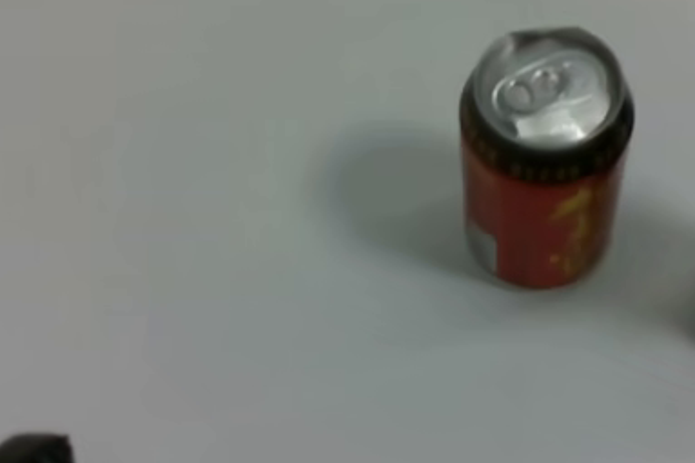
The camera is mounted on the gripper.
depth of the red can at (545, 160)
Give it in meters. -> 0.377
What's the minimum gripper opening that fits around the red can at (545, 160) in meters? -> 0.057
